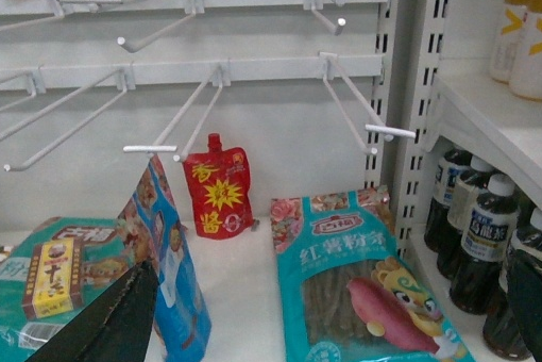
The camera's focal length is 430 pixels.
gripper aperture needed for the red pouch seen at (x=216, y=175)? 9.3 centimetres.
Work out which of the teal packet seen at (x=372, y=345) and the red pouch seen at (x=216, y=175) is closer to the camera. The teal packet.
